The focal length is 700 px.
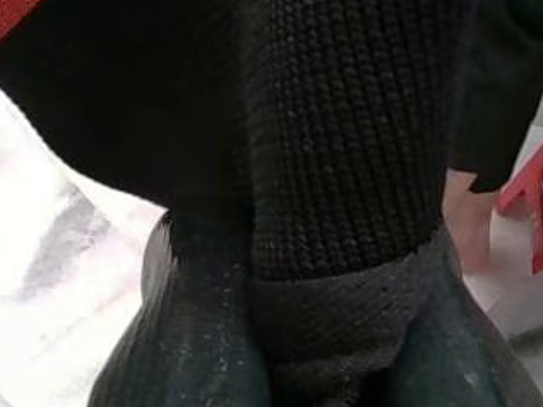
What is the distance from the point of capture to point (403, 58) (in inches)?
2.28

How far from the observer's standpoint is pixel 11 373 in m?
0.925

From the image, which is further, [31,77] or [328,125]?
[31,77]

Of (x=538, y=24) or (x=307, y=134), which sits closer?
(x=307, y=134)

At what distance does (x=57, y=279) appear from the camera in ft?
3.339

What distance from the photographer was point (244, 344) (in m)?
0.063

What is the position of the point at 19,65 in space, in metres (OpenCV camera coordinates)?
(-0.033, -0.018, 0.089)

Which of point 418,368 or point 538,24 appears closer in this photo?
point 418,368

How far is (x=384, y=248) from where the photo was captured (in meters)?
0.062

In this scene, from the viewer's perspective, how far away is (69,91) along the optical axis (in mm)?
93

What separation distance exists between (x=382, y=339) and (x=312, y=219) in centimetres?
1.2

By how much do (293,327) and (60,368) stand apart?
94.3cm

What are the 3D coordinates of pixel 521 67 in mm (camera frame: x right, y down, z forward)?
(256, -140, 717)

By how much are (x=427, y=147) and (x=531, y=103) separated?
76.0 centimetres

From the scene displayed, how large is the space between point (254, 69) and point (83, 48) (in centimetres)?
3.3

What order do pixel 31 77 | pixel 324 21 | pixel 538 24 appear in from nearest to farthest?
pixel 324 21
pixel 31 77
pixel 538 24

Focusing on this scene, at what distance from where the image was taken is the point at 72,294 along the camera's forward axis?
100.5 cm

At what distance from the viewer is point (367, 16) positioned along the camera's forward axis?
0.057 m

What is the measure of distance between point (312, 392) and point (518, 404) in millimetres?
18

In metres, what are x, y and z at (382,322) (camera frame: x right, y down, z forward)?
(0.010, 0.010, 0.062)

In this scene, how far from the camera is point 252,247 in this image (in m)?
0.069

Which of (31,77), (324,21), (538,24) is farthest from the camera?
(538,24)
